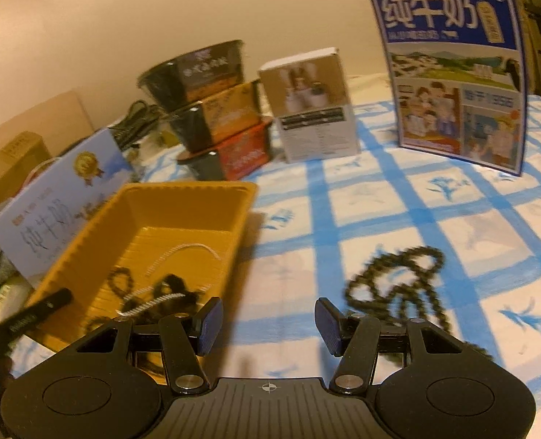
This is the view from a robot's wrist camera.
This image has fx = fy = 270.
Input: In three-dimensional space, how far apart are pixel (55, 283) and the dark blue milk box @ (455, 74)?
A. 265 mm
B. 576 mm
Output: B
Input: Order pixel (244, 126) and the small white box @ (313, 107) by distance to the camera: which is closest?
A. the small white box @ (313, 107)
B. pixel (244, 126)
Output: A
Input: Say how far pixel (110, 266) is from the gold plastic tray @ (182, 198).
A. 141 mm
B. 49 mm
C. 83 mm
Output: A
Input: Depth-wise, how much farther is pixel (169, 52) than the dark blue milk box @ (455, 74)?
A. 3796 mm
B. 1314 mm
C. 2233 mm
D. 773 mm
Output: D
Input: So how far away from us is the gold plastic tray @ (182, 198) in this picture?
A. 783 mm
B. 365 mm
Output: B
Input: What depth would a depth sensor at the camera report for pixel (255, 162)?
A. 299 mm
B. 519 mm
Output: B
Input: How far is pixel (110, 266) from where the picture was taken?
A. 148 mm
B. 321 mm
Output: B
